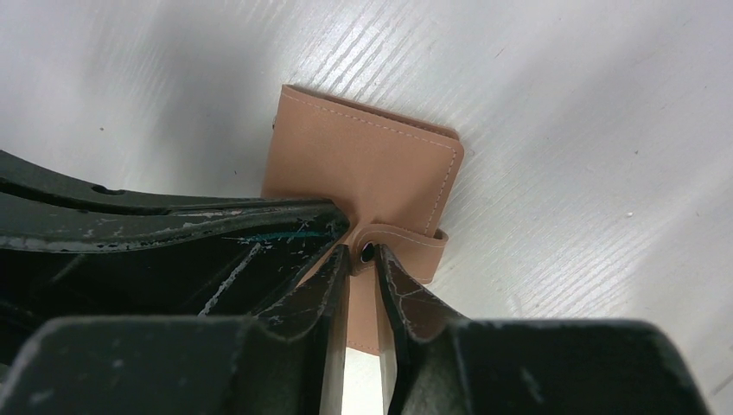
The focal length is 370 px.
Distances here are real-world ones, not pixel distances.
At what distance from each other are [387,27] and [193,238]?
10.3 cm

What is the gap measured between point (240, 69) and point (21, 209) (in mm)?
96

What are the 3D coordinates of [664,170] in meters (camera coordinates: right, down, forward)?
(0.112, -0.014, 0.138)

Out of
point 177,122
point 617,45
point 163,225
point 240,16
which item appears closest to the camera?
point 163,225

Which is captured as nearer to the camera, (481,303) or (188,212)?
(188,212)

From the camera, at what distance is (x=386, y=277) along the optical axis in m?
0.106

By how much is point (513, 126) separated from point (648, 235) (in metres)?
0.069

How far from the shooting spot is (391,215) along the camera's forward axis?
15.1cm

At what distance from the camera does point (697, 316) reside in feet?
0.499

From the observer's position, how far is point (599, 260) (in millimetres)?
153

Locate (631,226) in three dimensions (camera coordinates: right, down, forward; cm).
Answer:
(10.6, 0.7, 14.7)

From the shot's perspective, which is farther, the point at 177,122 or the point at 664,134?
the point at 177,122

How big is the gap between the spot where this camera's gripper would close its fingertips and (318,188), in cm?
3.1

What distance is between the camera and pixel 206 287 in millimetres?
122

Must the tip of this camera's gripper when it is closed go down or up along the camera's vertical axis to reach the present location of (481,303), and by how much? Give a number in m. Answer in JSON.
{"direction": "down", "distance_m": 0.027}

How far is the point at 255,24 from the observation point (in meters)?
0.152

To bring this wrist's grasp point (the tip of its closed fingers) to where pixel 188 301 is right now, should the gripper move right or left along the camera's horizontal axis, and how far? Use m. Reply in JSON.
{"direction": "left", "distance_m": 0.055}

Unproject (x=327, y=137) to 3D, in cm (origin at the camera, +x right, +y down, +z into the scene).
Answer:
(-1.5, -2.9, 14.9)

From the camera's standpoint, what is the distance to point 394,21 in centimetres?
14.1

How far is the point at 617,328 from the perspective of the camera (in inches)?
1.32

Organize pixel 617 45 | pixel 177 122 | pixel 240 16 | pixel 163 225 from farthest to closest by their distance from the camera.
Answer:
pixel 177 122
pixel 240 16
pixel 617 45
pixel 163 225

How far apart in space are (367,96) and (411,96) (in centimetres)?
1.8

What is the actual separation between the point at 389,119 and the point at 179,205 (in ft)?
0.263

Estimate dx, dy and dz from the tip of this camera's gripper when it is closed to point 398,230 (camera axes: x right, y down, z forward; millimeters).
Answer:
(15, -8, 1)

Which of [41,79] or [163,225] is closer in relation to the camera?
[163,225]

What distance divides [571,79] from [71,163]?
0.775ft

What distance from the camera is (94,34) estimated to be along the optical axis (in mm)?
167
